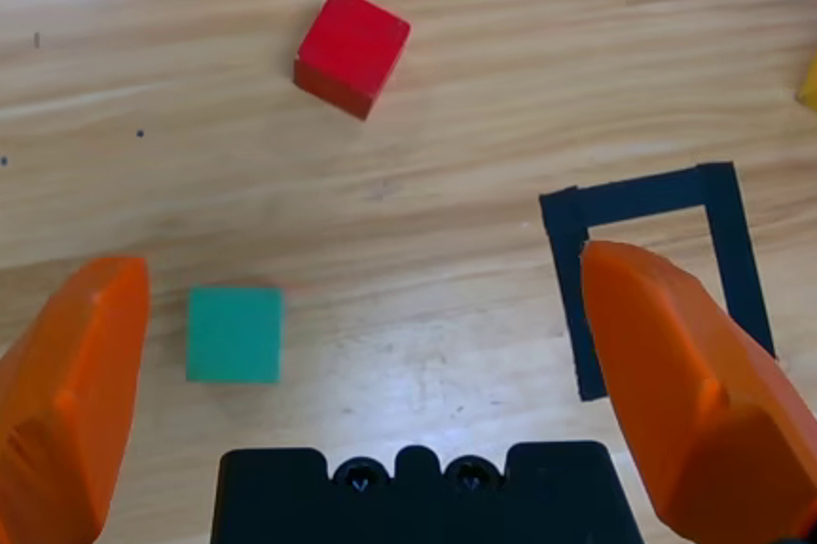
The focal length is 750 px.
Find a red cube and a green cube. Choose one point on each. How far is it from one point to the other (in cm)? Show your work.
Red cube: at (353, 46), depth ~ 33.4 cm
Green cube: at (232, 321), depth ~ 32.0 cm
Gap across the image ~ 13.2 cm
Depth gap = 33.4 - 32.0 = 1.4 cm
Distance = sqrt(gap across the image**2 + depth gap**2) = sqrt(13.2**2 + 1.4**2) = 13.3 cm
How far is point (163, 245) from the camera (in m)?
0.362
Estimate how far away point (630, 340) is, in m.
0.121
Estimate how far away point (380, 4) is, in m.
0.378
